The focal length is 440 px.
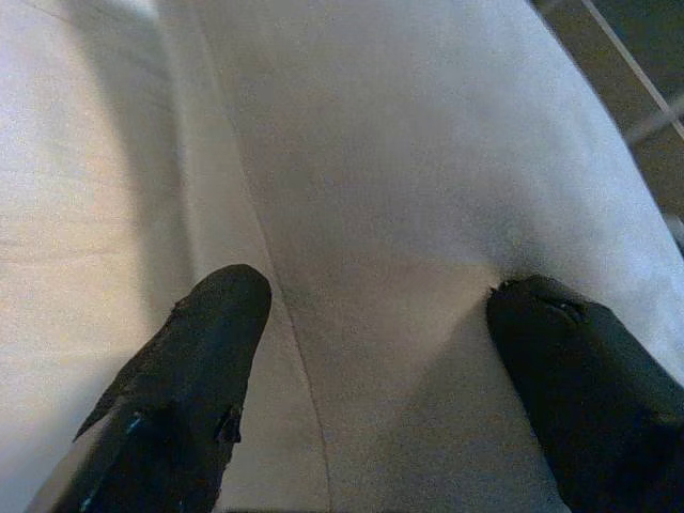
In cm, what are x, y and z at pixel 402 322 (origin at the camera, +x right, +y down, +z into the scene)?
(1.3, 1.5, 10.1)

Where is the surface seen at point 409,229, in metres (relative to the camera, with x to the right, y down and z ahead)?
(0.015, -0.006, 0.103)

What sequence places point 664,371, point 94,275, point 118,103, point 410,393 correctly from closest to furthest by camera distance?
point 664,371 → point 410,393 → point 94,275 → point 118,103

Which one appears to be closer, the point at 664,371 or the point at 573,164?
the point at 664,371

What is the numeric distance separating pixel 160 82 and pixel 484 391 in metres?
0.236

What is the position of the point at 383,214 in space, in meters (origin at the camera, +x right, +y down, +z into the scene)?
(0.009, -0.010, 0.105)

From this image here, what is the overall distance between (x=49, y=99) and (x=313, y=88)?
0.490 feet

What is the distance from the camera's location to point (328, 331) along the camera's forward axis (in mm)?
107

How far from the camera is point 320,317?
10.9 centimetres

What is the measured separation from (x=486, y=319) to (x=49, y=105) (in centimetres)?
20.7

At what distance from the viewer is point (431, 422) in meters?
0.093

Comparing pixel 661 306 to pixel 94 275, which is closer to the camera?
pixel 661 306

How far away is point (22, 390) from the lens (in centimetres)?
14.1

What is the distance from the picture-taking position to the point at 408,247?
0.103m

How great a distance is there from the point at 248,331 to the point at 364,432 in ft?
0.121

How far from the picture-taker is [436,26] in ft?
0.362

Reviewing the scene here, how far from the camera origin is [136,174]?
206 mm

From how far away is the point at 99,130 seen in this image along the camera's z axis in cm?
20.3

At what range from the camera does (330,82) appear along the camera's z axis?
0.375 ft

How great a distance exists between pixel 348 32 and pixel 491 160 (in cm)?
5.1

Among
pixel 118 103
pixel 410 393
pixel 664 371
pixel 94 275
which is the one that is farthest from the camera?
pixel 118 103

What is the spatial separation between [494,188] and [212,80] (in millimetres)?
94

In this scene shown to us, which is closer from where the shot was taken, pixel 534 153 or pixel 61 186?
pixel 534 153
